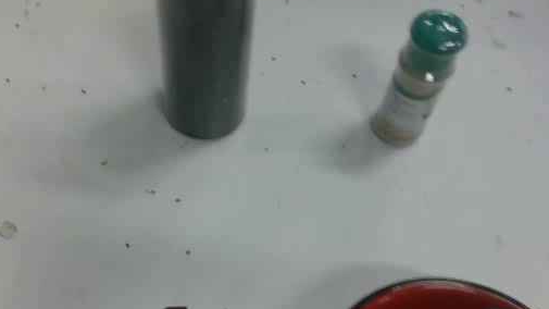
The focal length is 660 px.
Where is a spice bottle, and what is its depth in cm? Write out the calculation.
Position in the image: (424, 70)
Edge pixels: (397, 68), (443, 88)
Apparent size = sqrt((443 - 397)**2 + (88 - 68)**2) = 50 px
Actual size ~ 3.4 cm
Distance from the camera = focal length * actual size / apparent size = 660 * 3.4 / 50 = 44.9 cm
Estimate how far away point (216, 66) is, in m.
0.431
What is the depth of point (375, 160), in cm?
49.8
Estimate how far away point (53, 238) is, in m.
0.458
